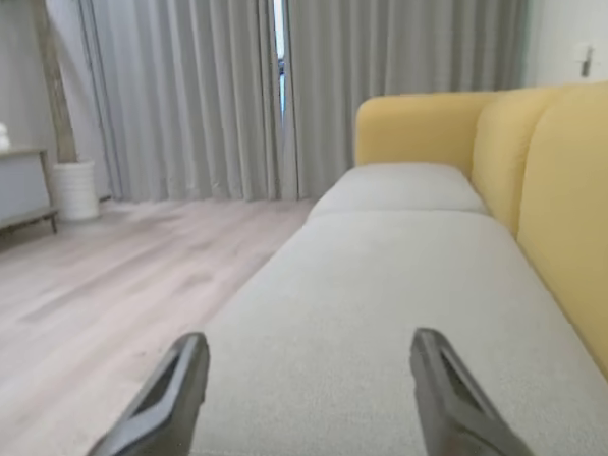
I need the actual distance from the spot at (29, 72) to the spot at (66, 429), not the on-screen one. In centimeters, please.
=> Roughly 279.5 cm in a straight line.
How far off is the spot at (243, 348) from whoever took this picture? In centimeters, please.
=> It's roughly 62.3 cm from the lens.
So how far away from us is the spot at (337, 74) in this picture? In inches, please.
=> About 134.1 in from the camera.
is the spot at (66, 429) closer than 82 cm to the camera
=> nope
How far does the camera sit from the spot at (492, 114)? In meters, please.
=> About 1.988 m from the camera.
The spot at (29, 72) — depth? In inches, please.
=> Estimated at 125.6 in.
